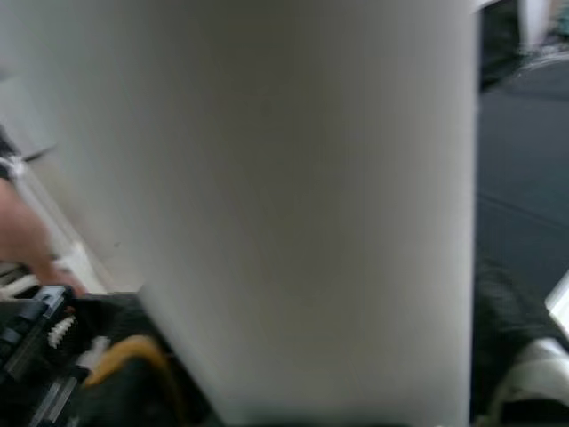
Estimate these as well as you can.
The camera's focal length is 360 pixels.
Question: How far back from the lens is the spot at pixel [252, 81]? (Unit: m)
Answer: Approximately 0.04 meters.

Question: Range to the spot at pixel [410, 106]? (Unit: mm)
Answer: Approximately 43 millimeters.

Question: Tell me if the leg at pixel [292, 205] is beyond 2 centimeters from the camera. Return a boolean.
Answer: True

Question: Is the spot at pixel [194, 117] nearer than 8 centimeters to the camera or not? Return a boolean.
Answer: True

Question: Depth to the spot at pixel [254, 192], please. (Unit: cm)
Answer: Approximately 5 centimeters.

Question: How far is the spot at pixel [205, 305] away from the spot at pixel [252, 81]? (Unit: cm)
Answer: Approximately 4 centimeters.

